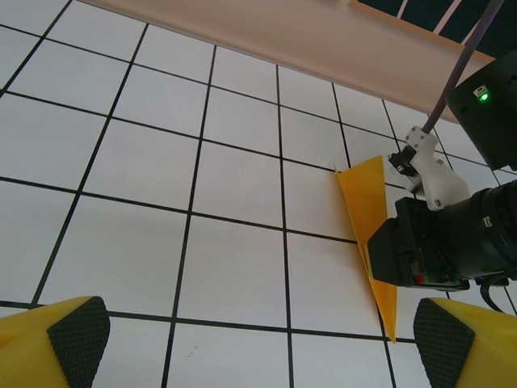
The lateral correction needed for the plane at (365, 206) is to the right.
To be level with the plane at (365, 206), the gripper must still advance 0.26 m.
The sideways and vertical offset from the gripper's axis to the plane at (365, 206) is 0.12 m to the right and 0.10 m down.
